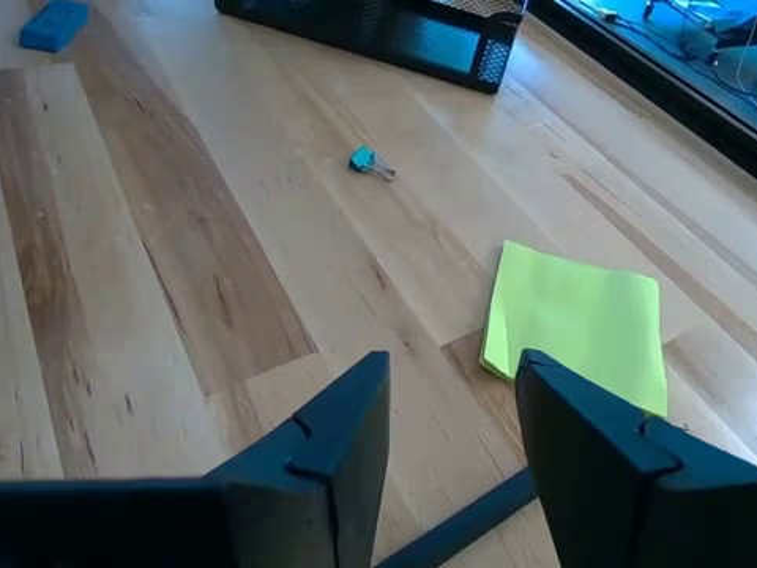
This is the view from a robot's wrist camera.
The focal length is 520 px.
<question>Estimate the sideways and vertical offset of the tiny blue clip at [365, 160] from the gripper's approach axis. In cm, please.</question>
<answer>Left: 3.6 centimeters; up: 2.2 centimeters</answer>
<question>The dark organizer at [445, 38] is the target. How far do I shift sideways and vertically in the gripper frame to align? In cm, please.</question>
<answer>Right: 1.3 centimeters; up: 9.3 centimeters</answer>
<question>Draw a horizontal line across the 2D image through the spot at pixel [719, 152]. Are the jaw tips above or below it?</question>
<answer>Below</answer>
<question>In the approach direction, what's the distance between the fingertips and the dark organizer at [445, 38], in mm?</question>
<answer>325 millimeters</answer>
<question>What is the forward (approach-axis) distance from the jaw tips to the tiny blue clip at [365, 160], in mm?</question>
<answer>180 millimeters</answer>
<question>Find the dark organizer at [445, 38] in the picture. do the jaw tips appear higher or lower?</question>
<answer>Lower</answer>
